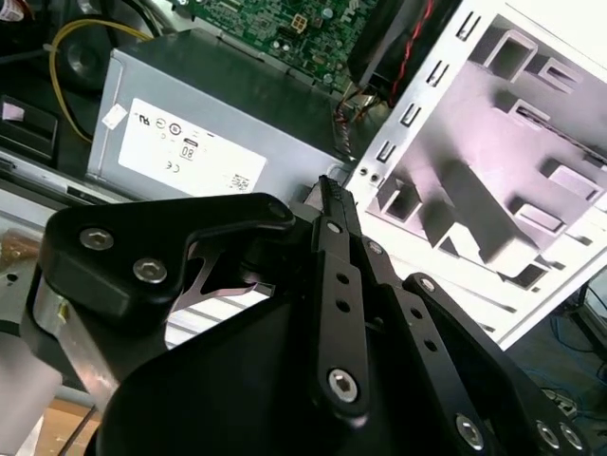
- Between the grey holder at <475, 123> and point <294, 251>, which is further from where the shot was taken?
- The grey holder at <475, 123>
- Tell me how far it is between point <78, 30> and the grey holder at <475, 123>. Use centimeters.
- 36.1 cm
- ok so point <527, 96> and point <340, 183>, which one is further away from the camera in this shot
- Point <527, 96>
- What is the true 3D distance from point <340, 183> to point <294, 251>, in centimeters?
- 11.0 cm
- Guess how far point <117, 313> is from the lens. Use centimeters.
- 7.2 cm
